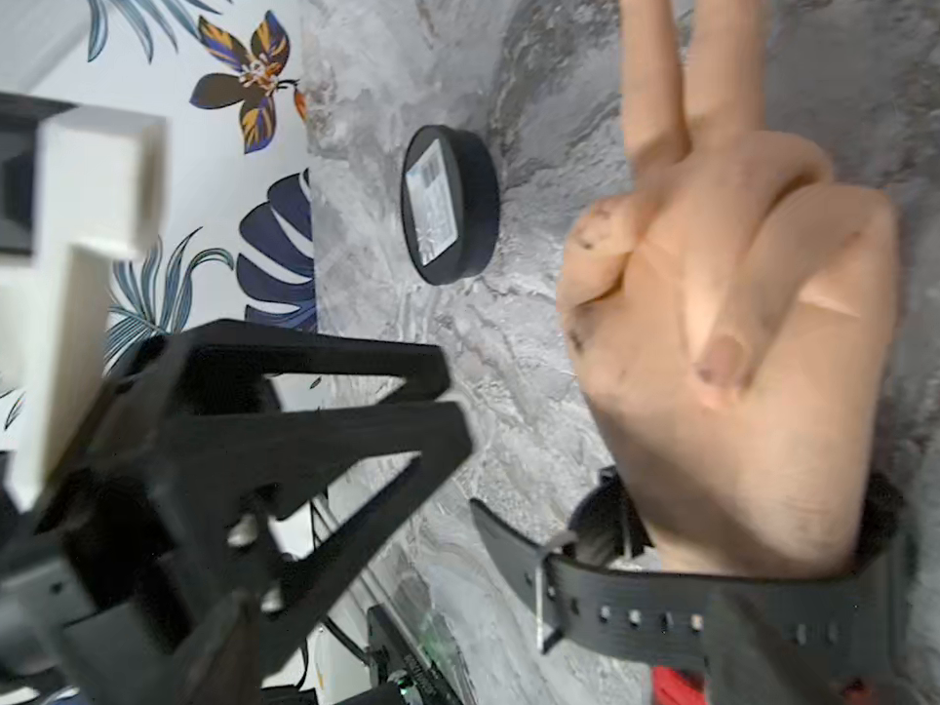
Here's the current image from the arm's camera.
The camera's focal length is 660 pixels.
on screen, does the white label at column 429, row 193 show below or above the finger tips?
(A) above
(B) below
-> (A) above
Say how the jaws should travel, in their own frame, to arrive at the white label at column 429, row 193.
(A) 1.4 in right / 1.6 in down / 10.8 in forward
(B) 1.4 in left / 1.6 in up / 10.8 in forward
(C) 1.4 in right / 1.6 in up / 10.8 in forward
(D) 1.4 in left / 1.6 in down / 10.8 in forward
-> (D) 1.4 in left / 1.6 in down / 10.8 in forward
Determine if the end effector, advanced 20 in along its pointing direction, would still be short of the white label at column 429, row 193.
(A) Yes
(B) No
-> (B) No
